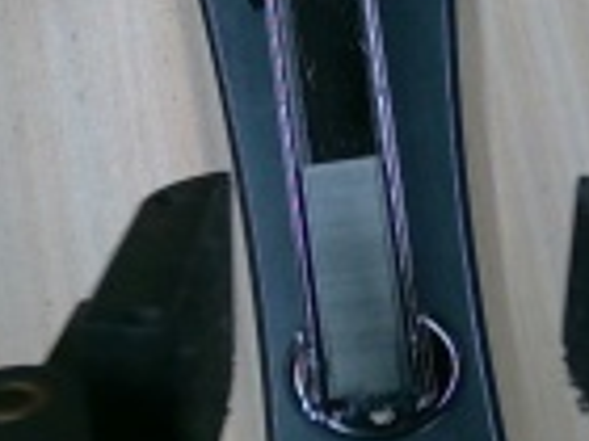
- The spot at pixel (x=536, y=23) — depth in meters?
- The camera is separated from the spot at pixel (x=536, y=23) by 0.173 metres.
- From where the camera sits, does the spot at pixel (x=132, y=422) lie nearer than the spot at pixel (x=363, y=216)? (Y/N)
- Y.
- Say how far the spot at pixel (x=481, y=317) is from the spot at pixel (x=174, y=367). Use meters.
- The 3D distance between the spot at pixel (x=481, y=317) and the spot at pixel (x=174, y=367) comes to 0.094 metres.
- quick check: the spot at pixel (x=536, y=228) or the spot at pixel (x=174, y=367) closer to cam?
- Looking at the spot at pixel (x=536, y=228) and the spot at pixel (x=174, y=367), what sits nearer the lens is the spot at pixel (x=174, y=367).
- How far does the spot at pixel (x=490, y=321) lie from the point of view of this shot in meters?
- The distance from the camera to the spot at pixel (x=490, y=321) is 0.172 metres.
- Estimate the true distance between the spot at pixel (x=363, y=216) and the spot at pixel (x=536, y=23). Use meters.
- A straight line from the spot at pixel (x=363, y=216) to the spot at pixel (x=536, y=23) would be 0.066 metres long.
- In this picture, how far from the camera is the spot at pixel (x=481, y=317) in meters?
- Measured from the camera, the spot at pixel (x=481, y=317) is 0.157 metres away.
